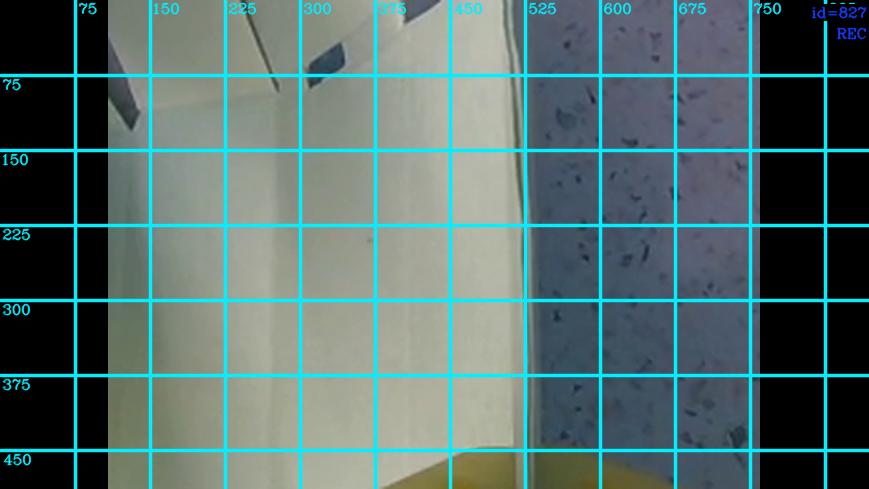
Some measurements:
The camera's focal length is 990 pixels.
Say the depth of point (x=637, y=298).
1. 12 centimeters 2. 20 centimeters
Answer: 2
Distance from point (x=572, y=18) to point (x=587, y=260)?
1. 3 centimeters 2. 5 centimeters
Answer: 2
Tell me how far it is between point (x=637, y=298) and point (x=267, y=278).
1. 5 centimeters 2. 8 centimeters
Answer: 2
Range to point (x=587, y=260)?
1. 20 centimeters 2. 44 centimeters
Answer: 1
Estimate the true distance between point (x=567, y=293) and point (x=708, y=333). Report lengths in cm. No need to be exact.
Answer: 3 centimeters
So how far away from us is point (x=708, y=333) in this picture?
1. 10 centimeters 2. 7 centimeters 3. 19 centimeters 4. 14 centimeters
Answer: 3
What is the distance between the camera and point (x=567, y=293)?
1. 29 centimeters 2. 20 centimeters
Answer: 2
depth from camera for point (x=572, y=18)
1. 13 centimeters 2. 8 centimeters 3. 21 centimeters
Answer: 3
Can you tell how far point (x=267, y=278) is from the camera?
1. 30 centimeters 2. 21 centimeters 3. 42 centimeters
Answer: 2
